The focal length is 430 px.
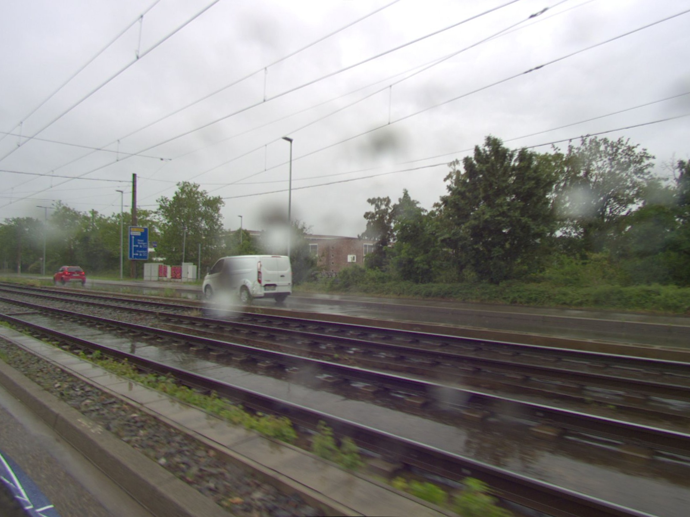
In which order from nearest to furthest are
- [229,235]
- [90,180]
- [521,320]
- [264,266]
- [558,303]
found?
[521,320] < [558,303] < [264,266] < [90,180] < [229,235]

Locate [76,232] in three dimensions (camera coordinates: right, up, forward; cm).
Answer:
(-4977, 477, 8043)

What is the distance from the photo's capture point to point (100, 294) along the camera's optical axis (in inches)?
922

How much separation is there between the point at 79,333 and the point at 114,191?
121ft

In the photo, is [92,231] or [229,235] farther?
[92,231]

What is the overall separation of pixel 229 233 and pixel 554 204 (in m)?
57.1

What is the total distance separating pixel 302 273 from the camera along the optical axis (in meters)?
17.4

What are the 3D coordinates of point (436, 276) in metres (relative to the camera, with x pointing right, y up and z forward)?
(4.23, -0.82, 19.80)

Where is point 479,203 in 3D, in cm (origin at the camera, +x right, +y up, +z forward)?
(556, 219, 1769)

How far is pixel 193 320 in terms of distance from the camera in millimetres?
11467

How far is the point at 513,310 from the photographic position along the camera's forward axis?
615 inches

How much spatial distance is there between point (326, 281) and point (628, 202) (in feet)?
91.9

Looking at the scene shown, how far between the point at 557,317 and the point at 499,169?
706 cm

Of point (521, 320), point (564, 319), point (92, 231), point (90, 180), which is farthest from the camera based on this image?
point (92, 231)

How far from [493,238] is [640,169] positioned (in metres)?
27.9

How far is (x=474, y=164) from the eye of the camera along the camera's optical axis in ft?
55.9

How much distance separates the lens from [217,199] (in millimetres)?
64625

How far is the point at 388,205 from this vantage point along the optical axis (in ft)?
155

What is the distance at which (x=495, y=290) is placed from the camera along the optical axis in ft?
52.9

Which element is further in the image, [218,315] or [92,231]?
[92,231]

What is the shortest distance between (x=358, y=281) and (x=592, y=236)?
88.7 ft

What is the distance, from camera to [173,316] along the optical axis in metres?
12.3

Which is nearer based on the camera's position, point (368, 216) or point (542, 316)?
point (542, 316)
